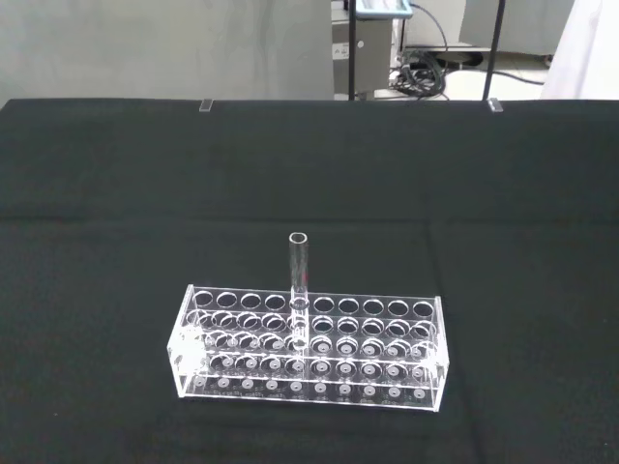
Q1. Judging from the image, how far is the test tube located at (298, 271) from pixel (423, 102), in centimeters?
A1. 59.4 centimeters

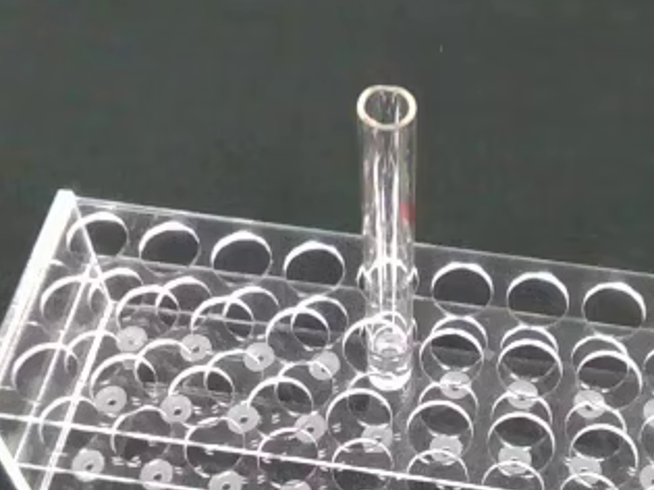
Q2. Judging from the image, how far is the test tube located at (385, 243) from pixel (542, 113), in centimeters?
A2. 17.5 centimeters

